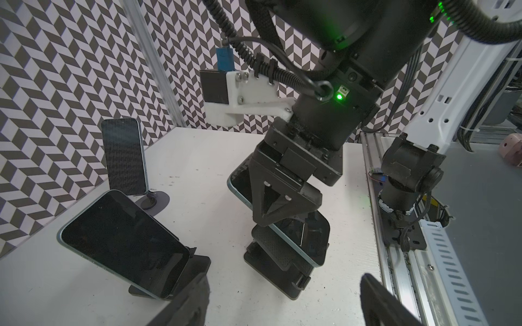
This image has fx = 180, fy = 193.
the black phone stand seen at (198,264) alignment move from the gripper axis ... left by 0.141m and down by 0.185m
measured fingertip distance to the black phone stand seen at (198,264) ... 0.284m
